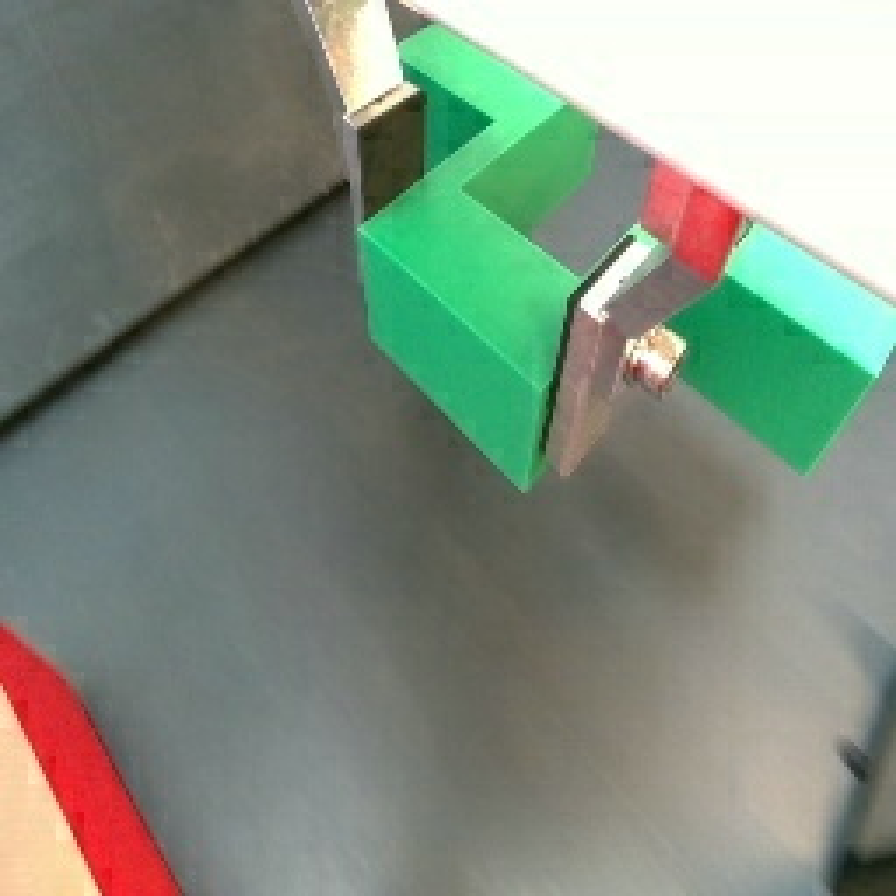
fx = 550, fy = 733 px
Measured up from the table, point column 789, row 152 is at 0.138 m.
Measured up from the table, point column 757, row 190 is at 0.134 m.
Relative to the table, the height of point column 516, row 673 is 0.000 m.
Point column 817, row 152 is 0.139 m above the table.
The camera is 0.170 m above the table.
